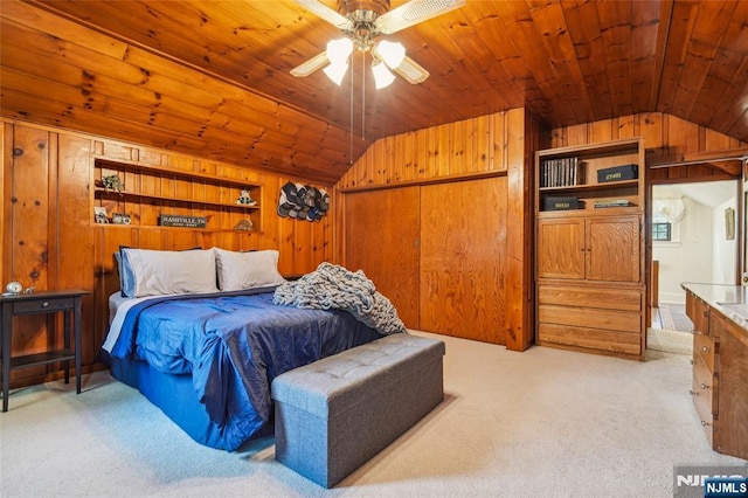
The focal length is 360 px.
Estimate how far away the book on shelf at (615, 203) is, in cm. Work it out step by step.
Endpoints: (594, 204), (632, 202)
Real span ≈ 36.1 cm
Span in pixels = sqrt((632 - 594)^2 + (204 - 202)^2) = 38 px
Distance = focal length * real span / span in pixels = 360 * 36.1 / 38 = 342.0 cm
